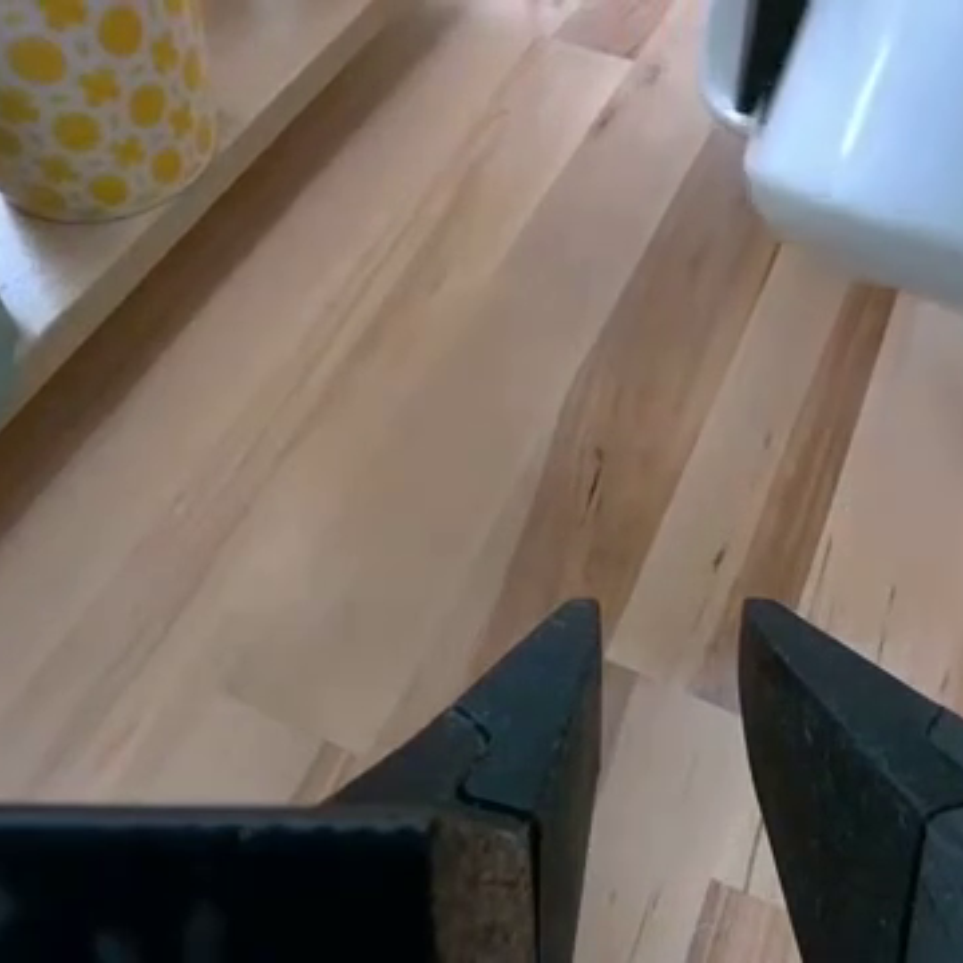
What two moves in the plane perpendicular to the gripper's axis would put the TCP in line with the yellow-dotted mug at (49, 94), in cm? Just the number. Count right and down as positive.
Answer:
-14.0, -7.4
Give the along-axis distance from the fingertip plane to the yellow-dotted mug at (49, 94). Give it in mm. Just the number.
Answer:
123
